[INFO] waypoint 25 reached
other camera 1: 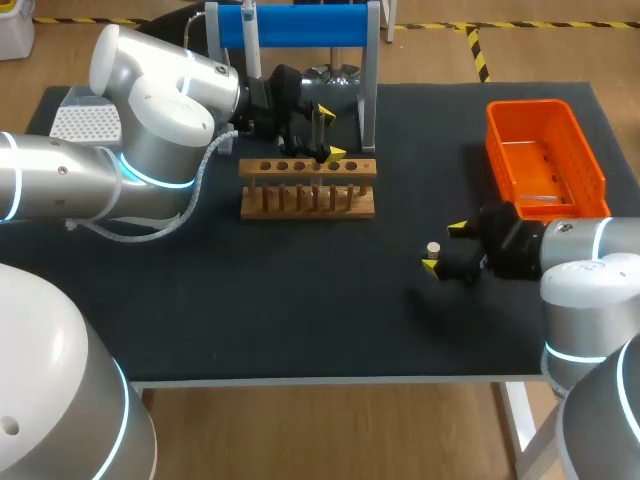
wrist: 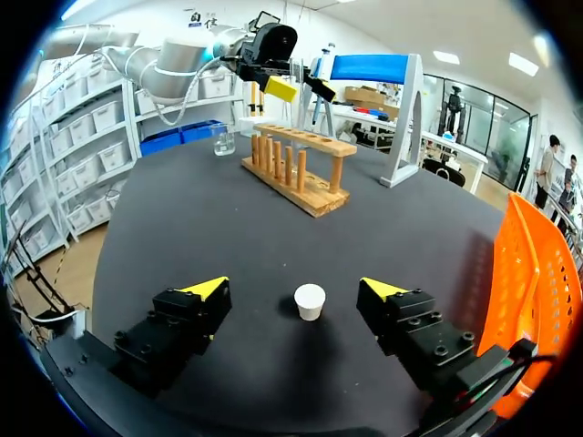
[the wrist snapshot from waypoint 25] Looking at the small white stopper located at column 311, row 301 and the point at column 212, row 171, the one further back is the point at column 212, row 171.
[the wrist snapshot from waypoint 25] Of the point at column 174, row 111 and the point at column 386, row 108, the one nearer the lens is the point at column 174, row 111.
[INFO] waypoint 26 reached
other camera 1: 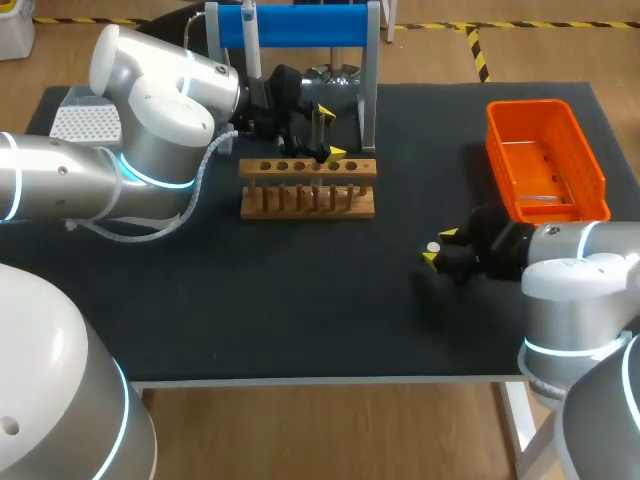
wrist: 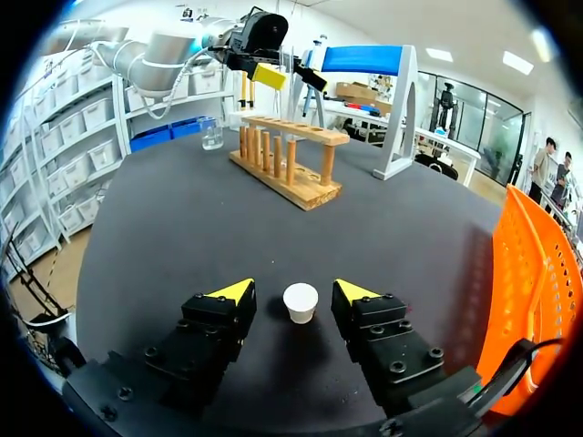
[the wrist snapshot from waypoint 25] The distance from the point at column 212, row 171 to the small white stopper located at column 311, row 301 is 35 centimetres.
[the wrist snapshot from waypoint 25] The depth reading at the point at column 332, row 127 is 55 centimetres.
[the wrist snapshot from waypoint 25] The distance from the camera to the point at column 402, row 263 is 17 centimetres.
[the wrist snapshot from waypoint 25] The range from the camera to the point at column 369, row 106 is 282 centimetres.
